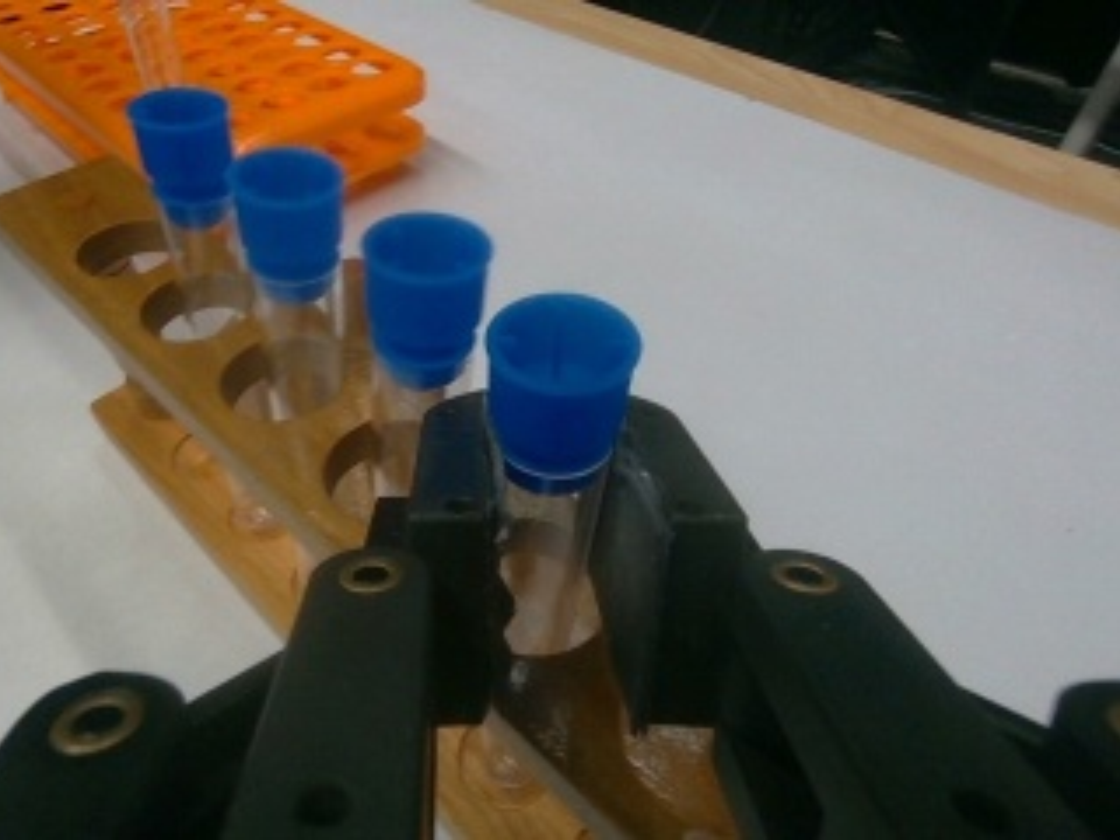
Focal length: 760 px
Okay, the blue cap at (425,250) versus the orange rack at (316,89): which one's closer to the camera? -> The blue cap
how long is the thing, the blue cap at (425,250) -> ~1.9 cm
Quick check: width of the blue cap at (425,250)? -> ~1.2 cm
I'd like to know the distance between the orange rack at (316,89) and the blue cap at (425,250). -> ~27.0 cm
